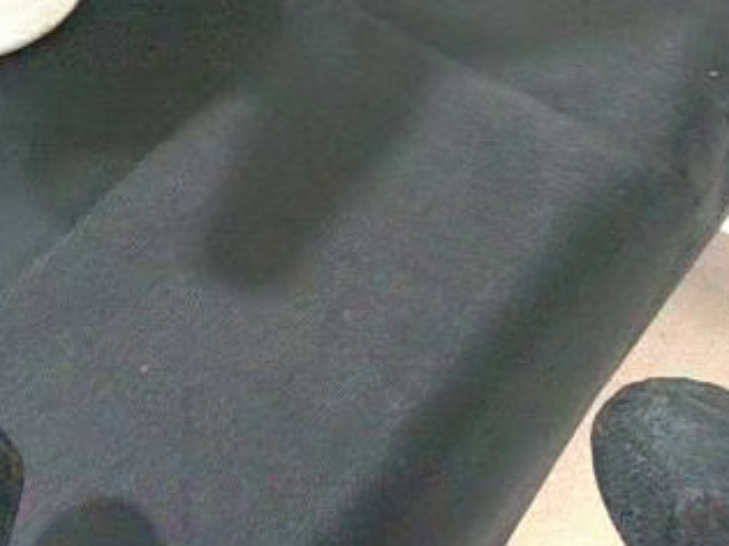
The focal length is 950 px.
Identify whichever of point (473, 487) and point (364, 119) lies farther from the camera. Point (364, 119)
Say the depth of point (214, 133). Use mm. About 184 millimetres
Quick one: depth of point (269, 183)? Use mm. About 177 millimetres
